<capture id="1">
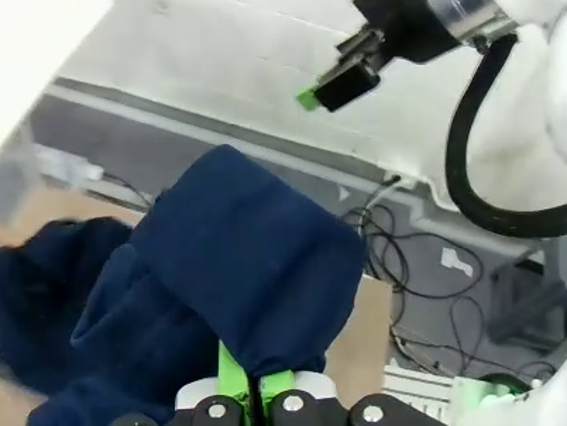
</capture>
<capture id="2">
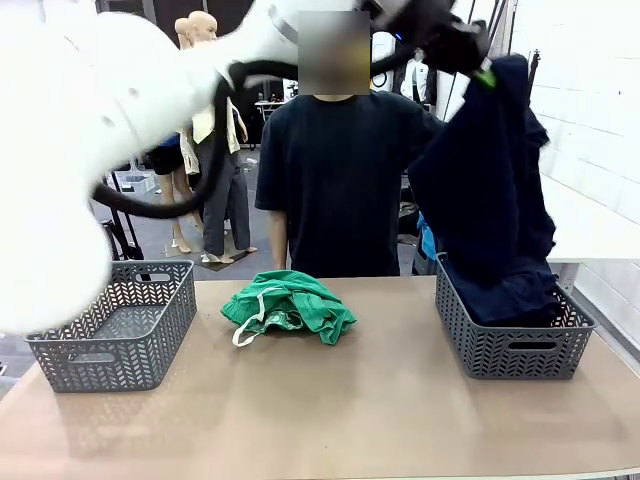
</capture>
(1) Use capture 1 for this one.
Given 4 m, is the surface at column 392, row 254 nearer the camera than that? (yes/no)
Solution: Yes.
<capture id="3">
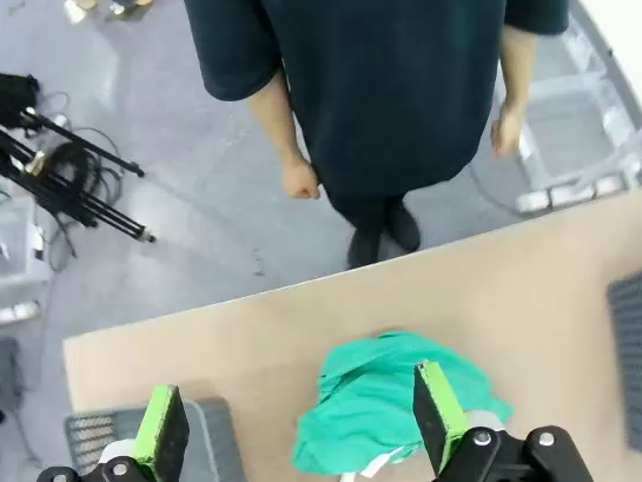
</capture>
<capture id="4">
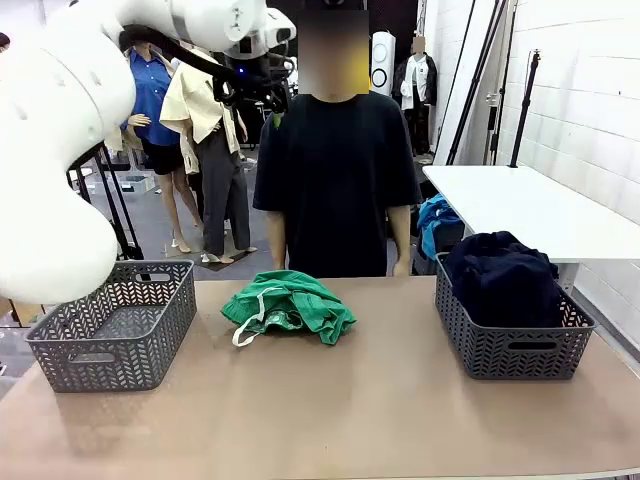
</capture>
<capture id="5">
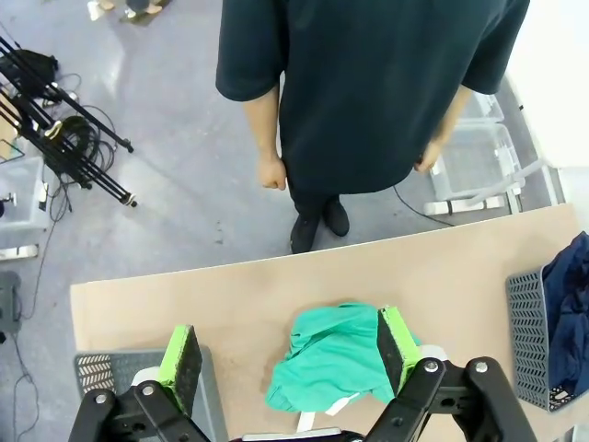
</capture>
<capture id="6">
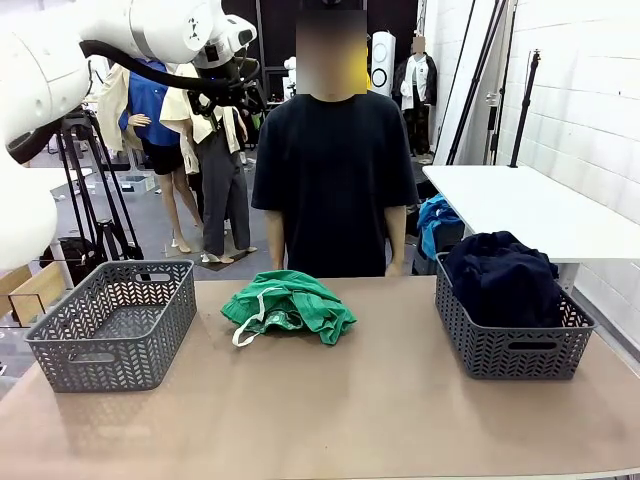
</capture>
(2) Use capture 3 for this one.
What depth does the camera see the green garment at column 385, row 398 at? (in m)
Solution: 0.48 m.
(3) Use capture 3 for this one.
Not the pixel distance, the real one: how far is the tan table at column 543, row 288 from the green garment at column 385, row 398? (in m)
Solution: 0.29 m.
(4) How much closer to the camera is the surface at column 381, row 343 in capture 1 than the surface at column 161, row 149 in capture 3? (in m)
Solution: 0.95 m.
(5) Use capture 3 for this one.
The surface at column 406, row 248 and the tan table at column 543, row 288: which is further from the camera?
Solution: The surface at column 406, row 248.
